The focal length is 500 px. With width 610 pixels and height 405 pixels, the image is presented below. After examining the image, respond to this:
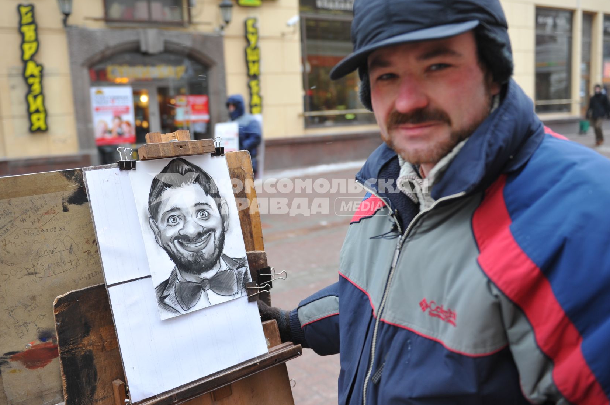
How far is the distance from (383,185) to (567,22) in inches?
732

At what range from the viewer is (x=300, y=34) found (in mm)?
11560

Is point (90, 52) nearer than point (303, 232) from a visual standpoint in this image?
No

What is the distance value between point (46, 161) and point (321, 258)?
5912mm

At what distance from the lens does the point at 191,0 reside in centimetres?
1003

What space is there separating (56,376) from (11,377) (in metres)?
0.12

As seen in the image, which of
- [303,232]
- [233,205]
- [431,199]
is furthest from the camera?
[303,232]

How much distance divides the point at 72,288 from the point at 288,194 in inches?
338

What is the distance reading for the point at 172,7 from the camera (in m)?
10.0

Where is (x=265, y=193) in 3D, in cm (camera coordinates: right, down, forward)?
(-77, -18, 966)

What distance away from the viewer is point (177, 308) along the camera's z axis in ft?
5.24

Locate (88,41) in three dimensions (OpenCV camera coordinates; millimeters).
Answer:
(-4022, -3002, 9080)

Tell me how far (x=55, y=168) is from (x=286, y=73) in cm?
532

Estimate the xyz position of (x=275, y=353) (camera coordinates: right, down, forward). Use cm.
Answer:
(-10, 52, 172)

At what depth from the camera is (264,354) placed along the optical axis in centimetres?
173

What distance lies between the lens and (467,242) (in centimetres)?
107

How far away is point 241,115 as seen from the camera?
747cm

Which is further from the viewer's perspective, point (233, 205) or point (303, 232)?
point (303, 232)

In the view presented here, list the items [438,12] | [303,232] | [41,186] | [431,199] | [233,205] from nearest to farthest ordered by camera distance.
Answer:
[438,12] < [431,199] < [41,186] < [233,205] < [303,232]

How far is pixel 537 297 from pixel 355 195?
25.3 ft

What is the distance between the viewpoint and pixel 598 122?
1396 centimetres

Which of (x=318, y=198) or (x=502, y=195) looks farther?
(x=318, y=198)

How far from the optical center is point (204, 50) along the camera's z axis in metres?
10.3
